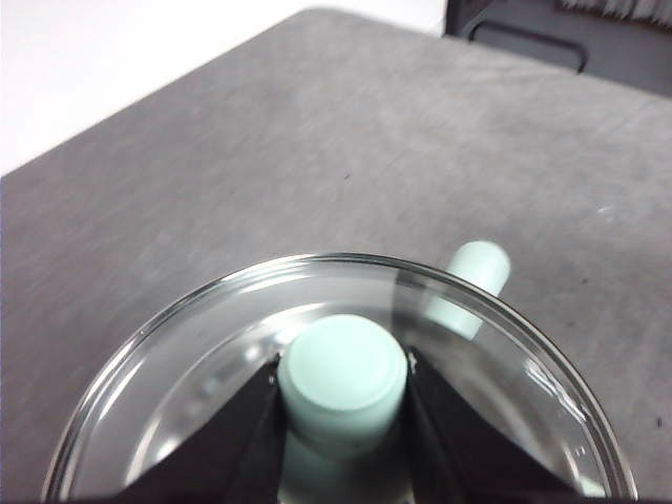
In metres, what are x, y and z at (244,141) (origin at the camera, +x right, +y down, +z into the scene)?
(-0.110, -0.123, 0.528)

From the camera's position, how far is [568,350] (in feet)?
1.193

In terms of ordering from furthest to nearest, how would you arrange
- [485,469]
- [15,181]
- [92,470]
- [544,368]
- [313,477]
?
[15,181], [544,368], [92,470], [313,477], [485,469]

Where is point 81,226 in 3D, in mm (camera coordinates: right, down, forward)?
(-238, -24, 434)

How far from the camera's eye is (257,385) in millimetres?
100

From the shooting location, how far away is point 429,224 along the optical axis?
0.450 m

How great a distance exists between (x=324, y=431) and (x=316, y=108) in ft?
1.709

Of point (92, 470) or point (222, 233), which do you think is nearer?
point (92, 470)

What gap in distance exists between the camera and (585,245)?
0.438 metres

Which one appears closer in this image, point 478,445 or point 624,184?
point 478,445

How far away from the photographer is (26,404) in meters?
0.322

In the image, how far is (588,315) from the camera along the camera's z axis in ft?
1.264

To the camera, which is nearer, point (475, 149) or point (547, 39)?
point (475, 149)

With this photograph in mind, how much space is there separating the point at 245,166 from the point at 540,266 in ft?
0.997

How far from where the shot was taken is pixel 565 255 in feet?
1.404

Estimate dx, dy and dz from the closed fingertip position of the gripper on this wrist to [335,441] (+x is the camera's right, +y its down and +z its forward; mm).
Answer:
(-3, 10, -23)

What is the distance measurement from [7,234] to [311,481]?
1.435ft

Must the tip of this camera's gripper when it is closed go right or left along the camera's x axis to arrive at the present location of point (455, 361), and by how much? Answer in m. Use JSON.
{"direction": "right", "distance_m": 0.042}

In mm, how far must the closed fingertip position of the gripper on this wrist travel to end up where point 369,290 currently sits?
67

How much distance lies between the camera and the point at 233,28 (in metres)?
0.660

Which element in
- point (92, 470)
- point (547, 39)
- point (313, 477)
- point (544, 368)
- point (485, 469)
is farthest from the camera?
point (547, 39)

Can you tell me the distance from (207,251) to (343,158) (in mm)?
183

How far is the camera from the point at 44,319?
0.368 meters

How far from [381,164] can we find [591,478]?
40.1 centimetres

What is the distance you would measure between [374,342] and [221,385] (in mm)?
81

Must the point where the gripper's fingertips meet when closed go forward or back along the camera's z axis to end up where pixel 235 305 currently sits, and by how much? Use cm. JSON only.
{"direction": "forward", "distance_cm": 5.5}

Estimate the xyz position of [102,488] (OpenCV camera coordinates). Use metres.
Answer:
(-0.069, 0.067, 0.136)
